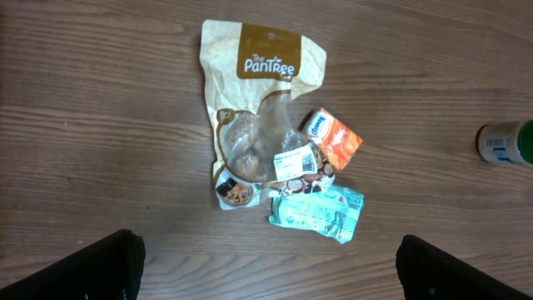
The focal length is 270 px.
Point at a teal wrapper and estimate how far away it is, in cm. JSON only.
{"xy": [321, 212], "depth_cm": 34.5}
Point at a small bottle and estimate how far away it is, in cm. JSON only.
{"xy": [504, 143], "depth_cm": 40.0}
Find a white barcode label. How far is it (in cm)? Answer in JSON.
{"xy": [296, 162], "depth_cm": 30.9}
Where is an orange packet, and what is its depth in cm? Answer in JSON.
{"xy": [334, 137], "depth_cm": 34.9}
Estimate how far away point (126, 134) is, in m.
0.315
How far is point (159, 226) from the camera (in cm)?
32.4
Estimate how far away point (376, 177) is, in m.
0.397
